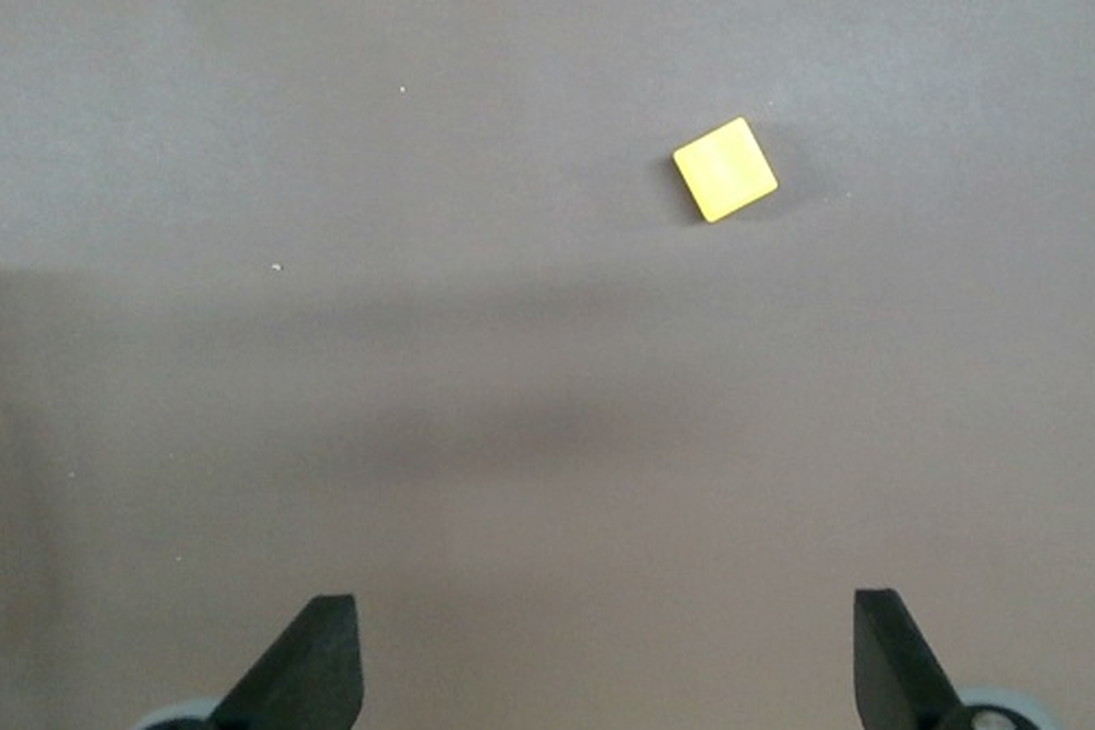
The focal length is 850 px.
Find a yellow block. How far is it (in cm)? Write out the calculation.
Position in the image: (728, 175)
Edges: (690, 187), (761, 152)
Span in pixels = sqrt((761 - 690)^2 + (187 - 152)^2) = 79 px
True span: about 4.9 cm
Distance from the camera = focal length * true span / span in pixels = 850 * 4.9 / 79 = 52.7 cm
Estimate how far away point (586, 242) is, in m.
0.581
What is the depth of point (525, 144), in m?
0.572
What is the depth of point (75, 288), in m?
0.599
